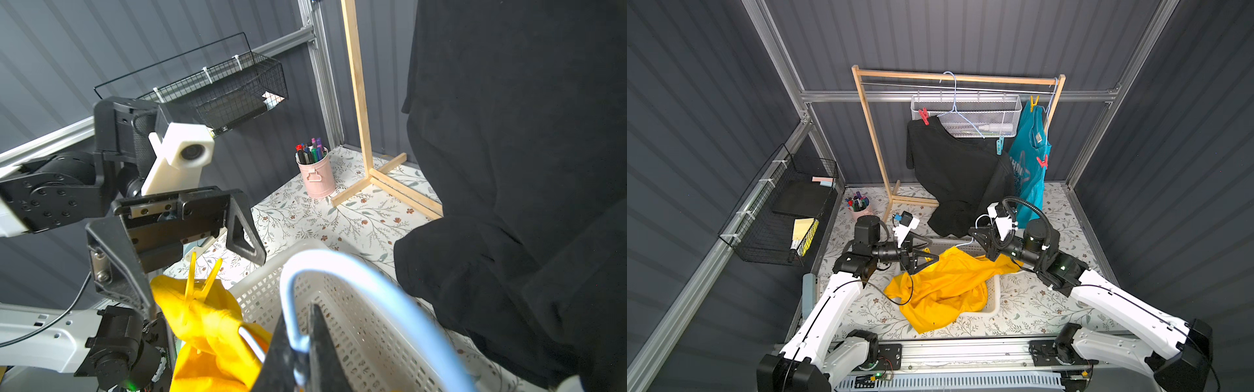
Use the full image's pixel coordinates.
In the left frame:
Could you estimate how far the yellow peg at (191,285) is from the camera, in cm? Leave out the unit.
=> 19.7
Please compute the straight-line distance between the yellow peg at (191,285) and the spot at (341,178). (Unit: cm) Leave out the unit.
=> 55.8
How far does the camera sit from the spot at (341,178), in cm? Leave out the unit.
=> 69.6
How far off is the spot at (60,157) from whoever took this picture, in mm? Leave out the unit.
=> 242
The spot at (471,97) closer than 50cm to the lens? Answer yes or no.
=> Yes.
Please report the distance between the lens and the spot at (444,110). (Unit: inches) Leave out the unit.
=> 13.3
